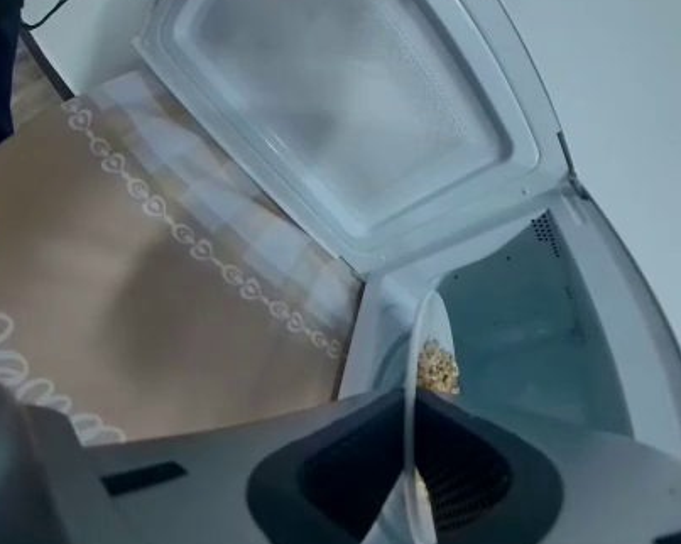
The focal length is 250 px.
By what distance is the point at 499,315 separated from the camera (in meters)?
0.302

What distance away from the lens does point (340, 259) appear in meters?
0.290

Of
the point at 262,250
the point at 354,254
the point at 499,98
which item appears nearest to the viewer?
the point at 499,98

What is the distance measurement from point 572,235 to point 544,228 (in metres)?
0.045

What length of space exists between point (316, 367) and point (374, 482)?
163 mm

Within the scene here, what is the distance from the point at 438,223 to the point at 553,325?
0.248m

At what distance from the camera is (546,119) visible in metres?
0.120

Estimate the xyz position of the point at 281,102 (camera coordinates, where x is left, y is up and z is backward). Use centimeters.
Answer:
(5.5, 13.7, -19.2)

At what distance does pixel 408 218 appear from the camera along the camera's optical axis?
22.4 cm

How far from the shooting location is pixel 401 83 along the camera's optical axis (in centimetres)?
15.5

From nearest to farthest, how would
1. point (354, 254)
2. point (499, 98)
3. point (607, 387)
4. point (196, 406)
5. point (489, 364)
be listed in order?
1. point (607, 387)
2. point (499, 98)
3. point (196, 406)
4. point (354, 254)
5. point (489, 364)

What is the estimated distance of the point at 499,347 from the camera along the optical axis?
1.102 ft

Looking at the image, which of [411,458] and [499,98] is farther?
[499,98]

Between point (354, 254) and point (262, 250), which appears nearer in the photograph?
point (262, 250)

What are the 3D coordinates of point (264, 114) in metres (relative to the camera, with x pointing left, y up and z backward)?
(0.070, 0.131, -0.201)

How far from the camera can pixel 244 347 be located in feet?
0.664

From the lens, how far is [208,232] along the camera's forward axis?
0.208 m

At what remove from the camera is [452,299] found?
1.000ft

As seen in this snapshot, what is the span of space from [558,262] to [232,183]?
32.5 centimetres

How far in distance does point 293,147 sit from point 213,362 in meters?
0.183

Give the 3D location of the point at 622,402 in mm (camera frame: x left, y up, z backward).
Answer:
(-127, -66, -65)

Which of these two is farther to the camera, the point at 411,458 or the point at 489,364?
the point at 489,364

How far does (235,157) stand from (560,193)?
290mm
